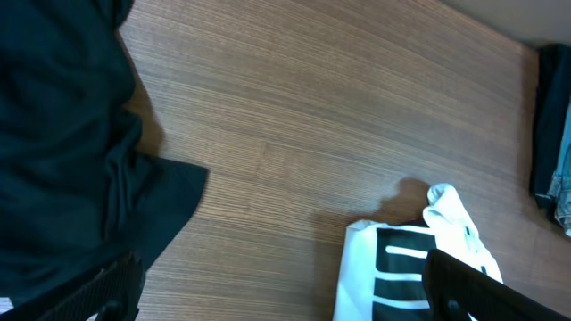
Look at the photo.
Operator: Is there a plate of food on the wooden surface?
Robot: No, there is no plate of food on the wooden surface.
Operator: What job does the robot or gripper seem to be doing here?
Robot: It seems to be handling clothes or cloths on a table, perhaps to fold or sort them.
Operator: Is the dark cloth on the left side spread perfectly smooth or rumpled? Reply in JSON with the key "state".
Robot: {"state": "rumpled"}
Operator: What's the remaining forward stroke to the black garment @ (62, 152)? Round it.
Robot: 15 centimetres
